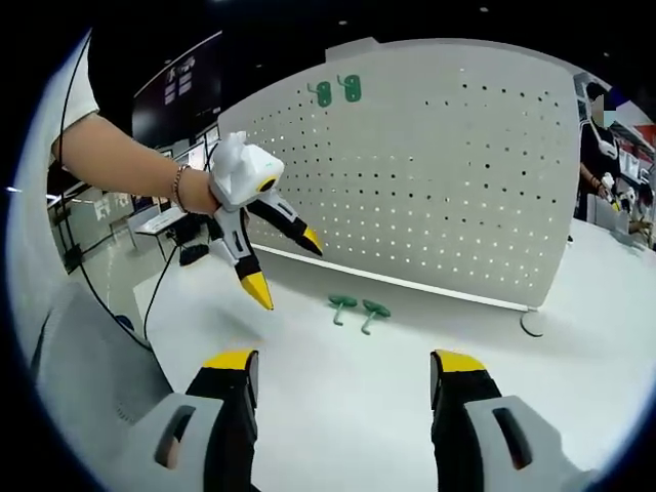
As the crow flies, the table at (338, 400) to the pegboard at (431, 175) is 11.4 inches.
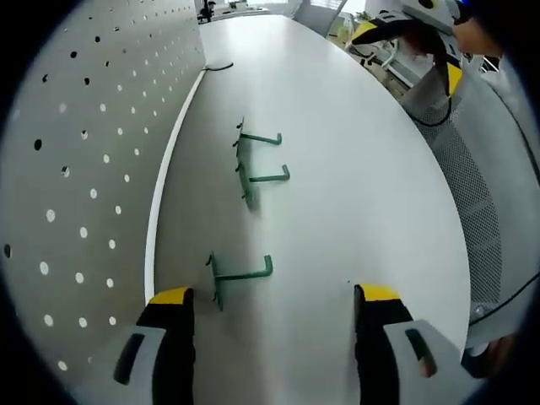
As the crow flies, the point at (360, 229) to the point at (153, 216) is 7.1 inches.
